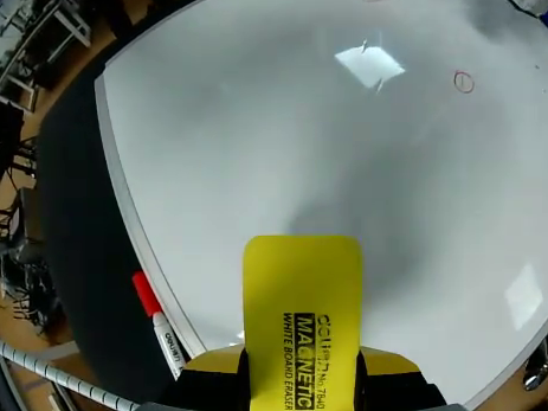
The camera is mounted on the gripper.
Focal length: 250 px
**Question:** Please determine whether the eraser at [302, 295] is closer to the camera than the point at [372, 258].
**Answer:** Yep.

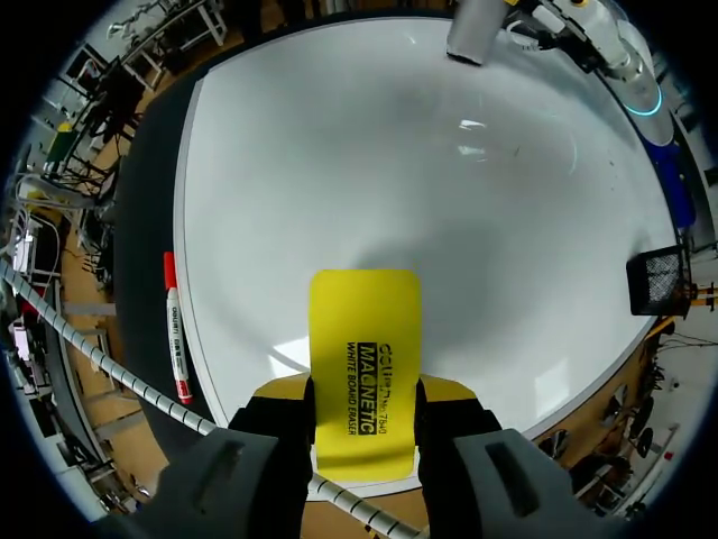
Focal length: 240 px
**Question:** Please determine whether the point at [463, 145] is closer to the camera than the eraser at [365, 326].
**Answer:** Nope.

